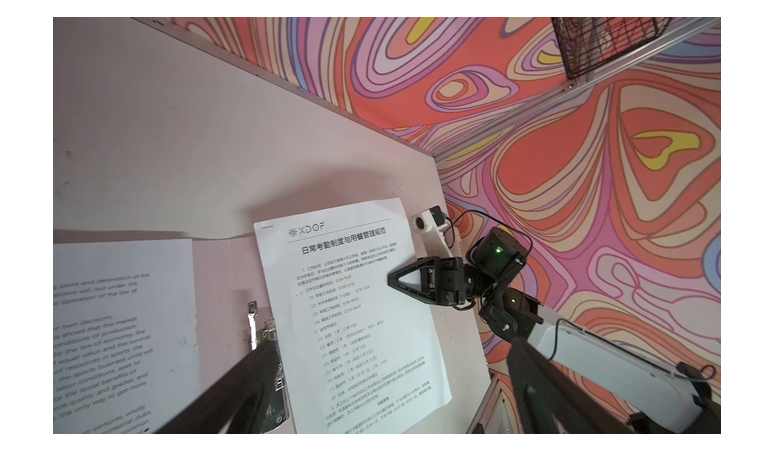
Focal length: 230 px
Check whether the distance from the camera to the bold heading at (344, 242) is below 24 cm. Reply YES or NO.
NO
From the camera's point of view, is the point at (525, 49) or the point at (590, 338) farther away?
The point at (525, 49)
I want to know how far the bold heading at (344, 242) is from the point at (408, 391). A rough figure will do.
22 cm
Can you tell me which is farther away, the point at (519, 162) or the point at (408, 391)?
The point at (519, 162)
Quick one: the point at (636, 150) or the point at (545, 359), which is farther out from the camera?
The point at (636, 150)
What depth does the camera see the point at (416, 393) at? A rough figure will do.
33 cm
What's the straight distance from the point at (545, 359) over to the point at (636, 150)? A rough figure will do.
77 cm
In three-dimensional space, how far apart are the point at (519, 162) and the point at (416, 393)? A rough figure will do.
67 cm
